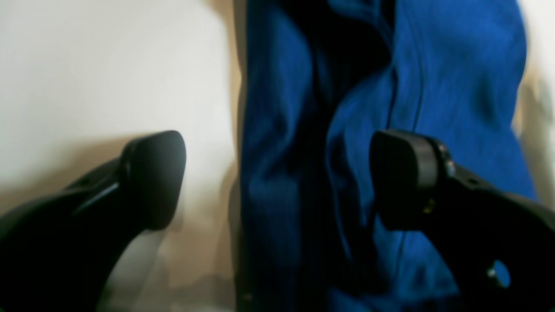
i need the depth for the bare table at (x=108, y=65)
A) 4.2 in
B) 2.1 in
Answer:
A) 4.2 in
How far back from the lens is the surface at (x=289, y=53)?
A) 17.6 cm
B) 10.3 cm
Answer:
B) 10.3 cm
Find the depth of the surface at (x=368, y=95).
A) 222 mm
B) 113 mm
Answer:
B) 113 mm
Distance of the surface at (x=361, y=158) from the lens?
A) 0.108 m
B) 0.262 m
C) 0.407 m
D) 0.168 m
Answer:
A) 0.108 m
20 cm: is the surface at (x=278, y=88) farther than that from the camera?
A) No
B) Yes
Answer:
A) No
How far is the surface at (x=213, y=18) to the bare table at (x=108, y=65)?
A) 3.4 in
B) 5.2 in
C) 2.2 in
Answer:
C) 2.2 in
